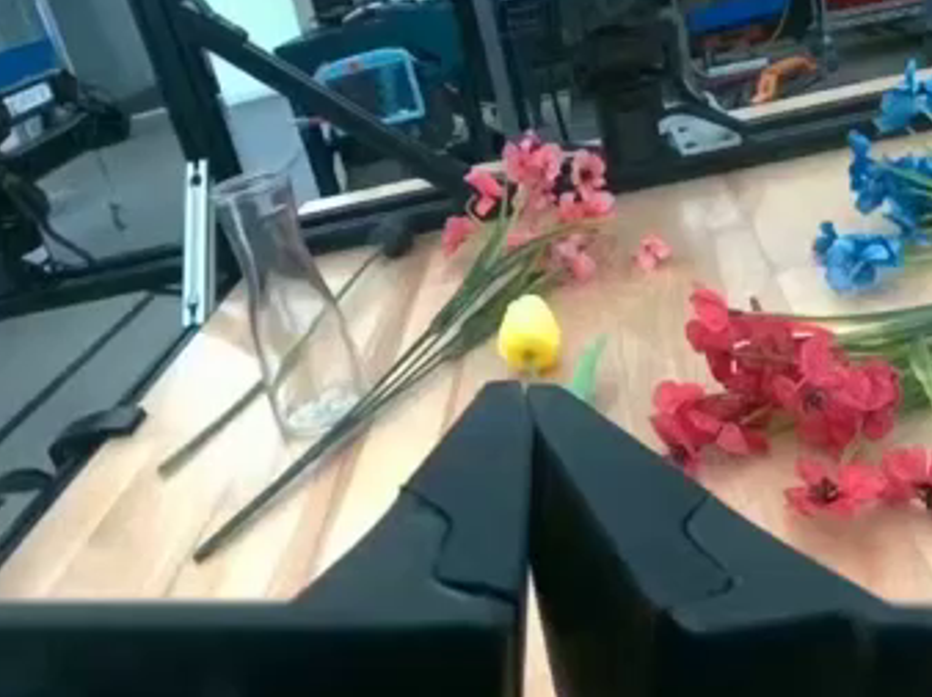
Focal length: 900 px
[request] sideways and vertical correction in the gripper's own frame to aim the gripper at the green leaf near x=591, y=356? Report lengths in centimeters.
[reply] 6.5 cm right, 15.4 cm down
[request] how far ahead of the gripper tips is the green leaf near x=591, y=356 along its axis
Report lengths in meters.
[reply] 0.324 m
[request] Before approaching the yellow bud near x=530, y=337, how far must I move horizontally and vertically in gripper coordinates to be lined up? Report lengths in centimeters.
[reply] 3.5 cm right, 15.3 cm down
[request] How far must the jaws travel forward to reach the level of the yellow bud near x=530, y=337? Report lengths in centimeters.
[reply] 34.5 cm
